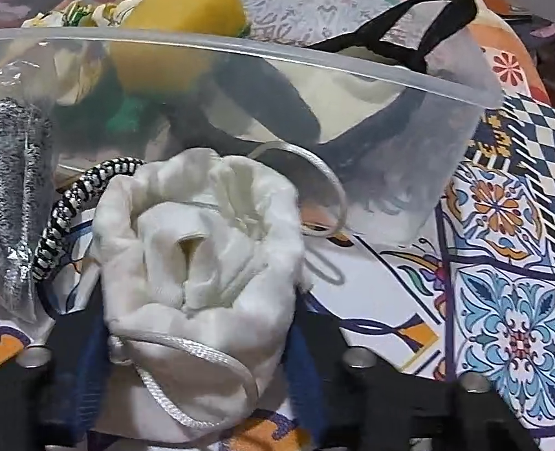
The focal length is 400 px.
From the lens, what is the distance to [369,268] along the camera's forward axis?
0.490 feet

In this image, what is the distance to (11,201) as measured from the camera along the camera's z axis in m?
0.109

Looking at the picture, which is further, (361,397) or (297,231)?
(297,231)

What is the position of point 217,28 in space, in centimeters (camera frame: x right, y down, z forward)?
(-2.0, -7.3, 13.5)

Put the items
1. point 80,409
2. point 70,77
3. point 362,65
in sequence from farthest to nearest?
point 70,77, point 362,65, point 80,409

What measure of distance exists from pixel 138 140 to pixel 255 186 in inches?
2.18

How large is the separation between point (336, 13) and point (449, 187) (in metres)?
0.186

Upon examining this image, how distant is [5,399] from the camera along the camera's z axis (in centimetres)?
5.7

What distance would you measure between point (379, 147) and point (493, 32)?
0.429 metres

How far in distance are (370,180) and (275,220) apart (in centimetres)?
4.2

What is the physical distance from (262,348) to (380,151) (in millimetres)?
69

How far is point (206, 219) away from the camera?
105mm

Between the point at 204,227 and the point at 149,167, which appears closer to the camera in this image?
the point at 204,227

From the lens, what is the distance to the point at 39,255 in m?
0.108

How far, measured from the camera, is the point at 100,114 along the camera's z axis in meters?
0.135

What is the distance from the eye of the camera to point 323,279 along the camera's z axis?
0.145 metres

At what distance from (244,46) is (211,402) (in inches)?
3.78

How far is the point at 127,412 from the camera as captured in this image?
96 mm

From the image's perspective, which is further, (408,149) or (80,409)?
(408,149)

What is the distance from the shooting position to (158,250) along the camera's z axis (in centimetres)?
10.0

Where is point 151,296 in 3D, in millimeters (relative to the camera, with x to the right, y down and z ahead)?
(-32, 18, 98)

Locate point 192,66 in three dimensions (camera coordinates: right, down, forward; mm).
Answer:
(-24, -47, 111)

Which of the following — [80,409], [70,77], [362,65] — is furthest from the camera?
[70,77]
